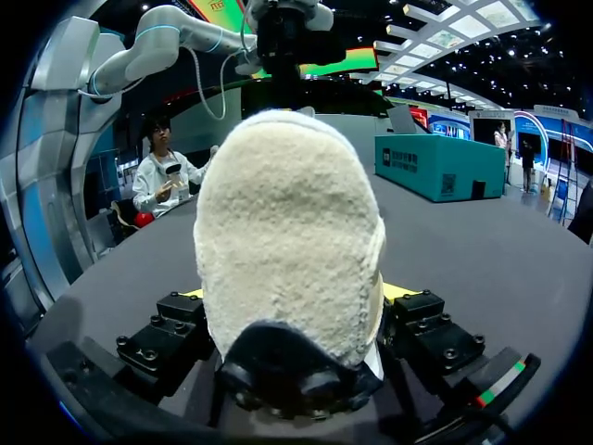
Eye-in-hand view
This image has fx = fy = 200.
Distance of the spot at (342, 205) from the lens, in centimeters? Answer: ~5.8 centimeters
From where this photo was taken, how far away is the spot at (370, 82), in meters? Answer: ~4.189 meters
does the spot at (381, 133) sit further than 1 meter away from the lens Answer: Yes
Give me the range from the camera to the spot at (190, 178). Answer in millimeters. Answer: ~1333 millimeters
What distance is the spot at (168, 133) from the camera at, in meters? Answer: ~1.036 meters
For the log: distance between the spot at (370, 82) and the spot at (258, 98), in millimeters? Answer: ~3674 millimeters
